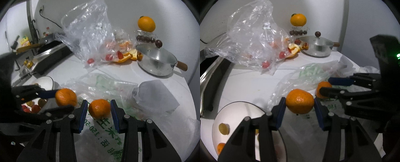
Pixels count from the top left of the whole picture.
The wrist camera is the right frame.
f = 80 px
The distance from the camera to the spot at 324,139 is 4.0 inches.
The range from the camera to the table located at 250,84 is 7.6 inches.
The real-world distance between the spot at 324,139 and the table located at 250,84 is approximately 9.1 inches.
